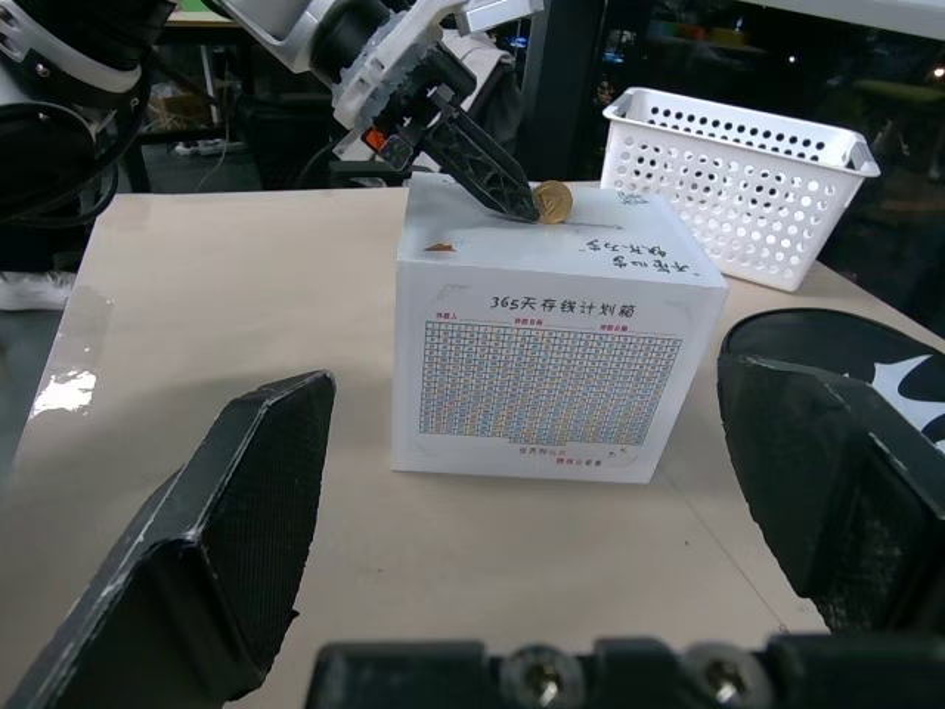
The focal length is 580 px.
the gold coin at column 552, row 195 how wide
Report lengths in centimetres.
2.0 cm

